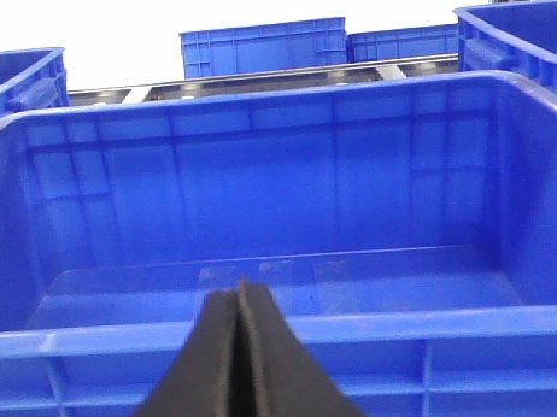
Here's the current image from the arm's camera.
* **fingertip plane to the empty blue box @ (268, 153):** 0.390 m
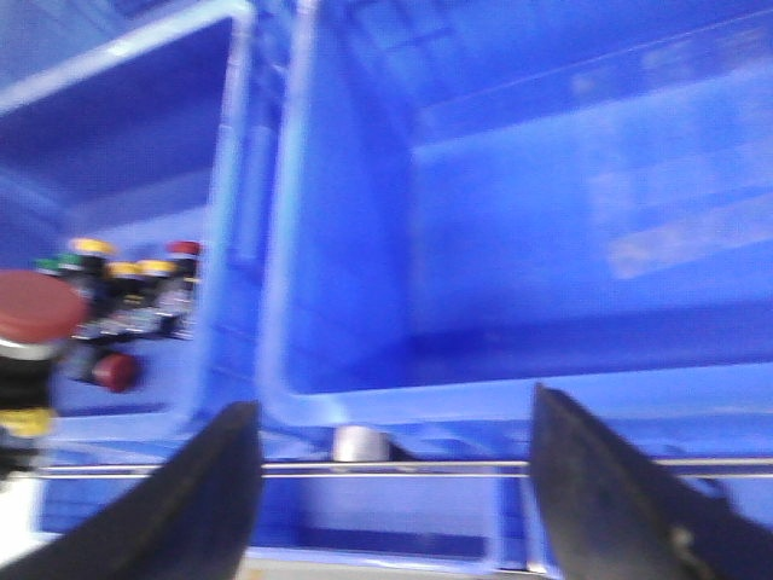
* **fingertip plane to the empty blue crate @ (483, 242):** 0.350 m
